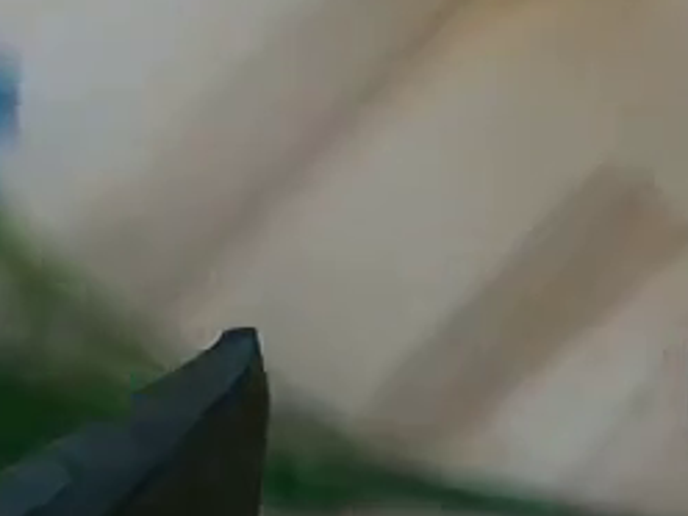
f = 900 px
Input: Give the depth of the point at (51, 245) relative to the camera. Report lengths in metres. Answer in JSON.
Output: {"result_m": 0.229}
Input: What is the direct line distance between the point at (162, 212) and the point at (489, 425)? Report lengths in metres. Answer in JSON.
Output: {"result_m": 0.096}
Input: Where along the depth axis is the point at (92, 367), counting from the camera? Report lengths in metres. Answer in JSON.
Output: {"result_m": 0.219}
